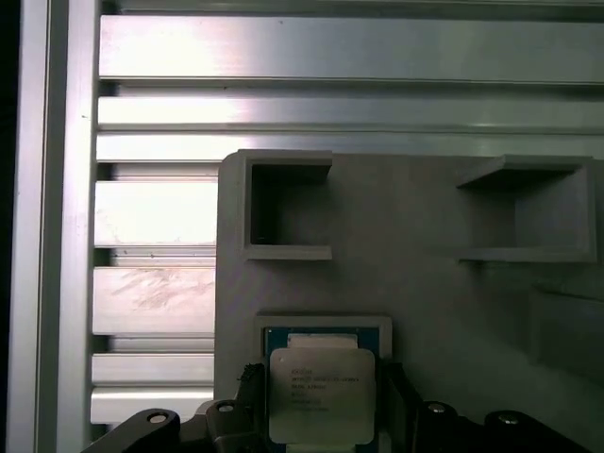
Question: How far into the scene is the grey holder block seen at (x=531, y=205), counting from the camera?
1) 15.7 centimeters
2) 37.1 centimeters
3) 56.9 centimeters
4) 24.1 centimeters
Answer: 1

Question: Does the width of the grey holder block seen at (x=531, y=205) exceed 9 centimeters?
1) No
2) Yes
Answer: 1

